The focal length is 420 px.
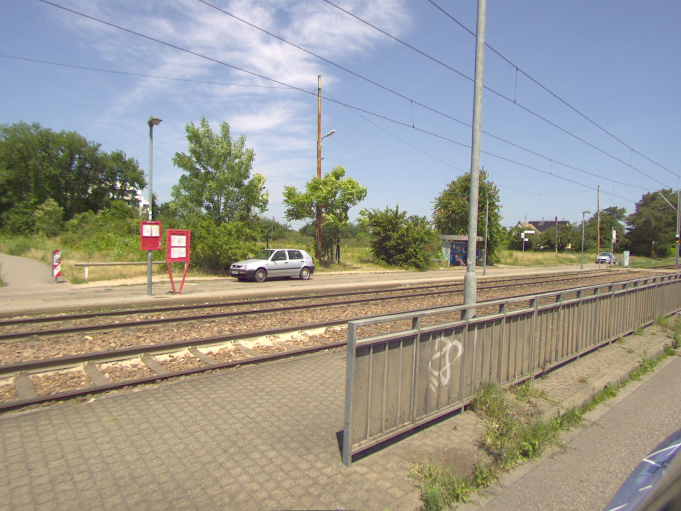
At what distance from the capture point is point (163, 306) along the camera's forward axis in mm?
9979

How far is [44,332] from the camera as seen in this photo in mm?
6739

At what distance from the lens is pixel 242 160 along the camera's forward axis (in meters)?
19.3

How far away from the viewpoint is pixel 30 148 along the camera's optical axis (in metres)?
48.2

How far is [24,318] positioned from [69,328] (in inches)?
72.7

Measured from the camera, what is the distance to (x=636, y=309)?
763 cm

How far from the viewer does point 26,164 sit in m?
50.0

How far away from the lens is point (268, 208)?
854 inches

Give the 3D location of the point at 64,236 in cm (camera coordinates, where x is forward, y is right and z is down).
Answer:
(4346, -2944, -189)

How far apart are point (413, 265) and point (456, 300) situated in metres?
16.1

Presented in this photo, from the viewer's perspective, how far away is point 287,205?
26553mm

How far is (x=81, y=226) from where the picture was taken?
44700 mm

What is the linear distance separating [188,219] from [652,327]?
16509 millimetres

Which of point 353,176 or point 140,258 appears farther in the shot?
point 353,176

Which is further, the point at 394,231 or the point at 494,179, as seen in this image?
the point at 494,179

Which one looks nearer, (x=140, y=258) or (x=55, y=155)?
(x=140, y=258)

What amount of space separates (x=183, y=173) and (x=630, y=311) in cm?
1901

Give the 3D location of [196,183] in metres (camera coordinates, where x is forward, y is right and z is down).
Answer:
(19.09, -6.61, -3.17)

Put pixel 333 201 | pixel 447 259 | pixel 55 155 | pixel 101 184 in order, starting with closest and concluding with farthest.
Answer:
1. pixel 333 201
2. pixel 447 259
3. pixel 55 155
4. pixel 101 184

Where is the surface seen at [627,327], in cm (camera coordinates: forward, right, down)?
(722, 471, 114)

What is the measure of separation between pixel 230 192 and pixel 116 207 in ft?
127

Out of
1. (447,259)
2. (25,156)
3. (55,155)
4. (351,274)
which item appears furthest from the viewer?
(55,155)

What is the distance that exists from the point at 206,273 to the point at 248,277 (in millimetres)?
1990
